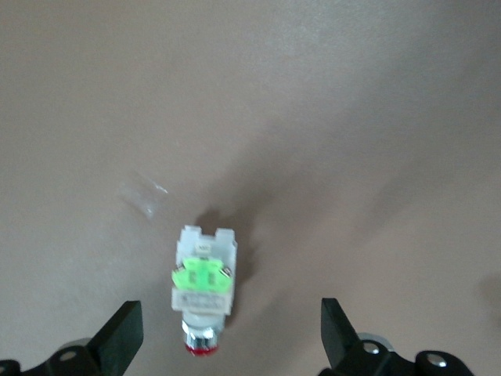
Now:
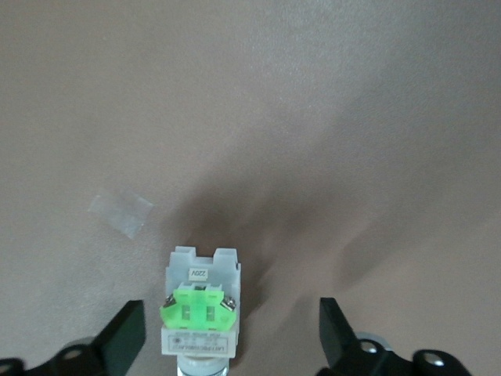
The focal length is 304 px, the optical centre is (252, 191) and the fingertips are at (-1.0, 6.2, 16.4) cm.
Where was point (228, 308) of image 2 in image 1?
[226, 275]
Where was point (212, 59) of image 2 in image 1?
[221, 78]
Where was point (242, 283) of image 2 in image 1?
[237, 258]
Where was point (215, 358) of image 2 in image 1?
[214, 314]
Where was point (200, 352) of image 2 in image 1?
[201, 309]
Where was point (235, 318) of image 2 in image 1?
[231, 283]
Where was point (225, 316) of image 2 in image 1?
[223, 281]
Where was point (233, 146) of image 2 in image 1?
[235, 148]
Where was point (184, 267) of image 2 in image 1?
[192, 242]
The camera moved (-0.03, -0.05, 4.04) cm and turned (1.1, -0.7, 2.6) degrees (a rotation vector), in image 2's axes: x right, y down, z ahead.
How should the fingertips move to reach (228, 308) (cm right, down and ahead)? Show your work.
In image 1: (226, 275)
Lens distortion: small
With the camera's turn undone = (226, 275) rotated by (-1.1, 0.7, -2.6) degrees = (234, 282)
Disparity in y = 282 - 308 = -26 px
Pixels from centre = 282 - 191 = 91 px
Depth = (focal length * move down - pixels from centre * move ahead) / disparity = (304 * (-0.05) - 91 * 4.04) / (-26) = (-15.2 - 367.64) / (-26) = -382.84 / (-26) = 14.7 cm
Right of the camera = (x - centre x) * depth / focal length = (228 - 252) * 14.7 / 304 = -1.2 cm
Down from the camera = (y - centre y) * depth / focal length = (308 - 191) * 14.7 / 304 = 5.7 cm
From the fingertips = (right, down, depth) - fingertips = (-1.2, 5.7, 14.7) - (-1.0, 6.2, 16.4) = (-0.2, -0.5, -1.7) cm
Between the fingers? yes
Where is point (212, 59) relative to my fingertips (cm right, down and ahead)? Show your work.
In image 1: (221, 78)
Lens distortion: small
With the camera's turn undone = (221, 78) rotated by (-1.1, 0.7, -2.6) degrees = (220, 86)
Disparity in y = 86 - 59 = 27 px
Pixels from centre = 86 - 191 = -105 px
Depth = (focal length * move down - pixels from centre * move ahead) / disparity = (304 * (-0.05) - (-105) * 4.04) / 27 = (-15.2 - (-424.2)) / 27 = 409 / 27 = 15.1 cm
Right of the camera = (x - centre x) * depth / focal length = (212 - 252) * 15.1 / 304 = -2.0 cm
Down from the camera = (y - centre y) * depth / focal length = (59 - 191) * 15.1 / 304 = -6.6 cm
From the fingertips = (right, down, depth) - fingertips = (-2.0, -6.6, 15.1) - (-1.0, 6.2, 16.4) = (-1.0, -12.8, -1.3) cm
Between the fingers? no
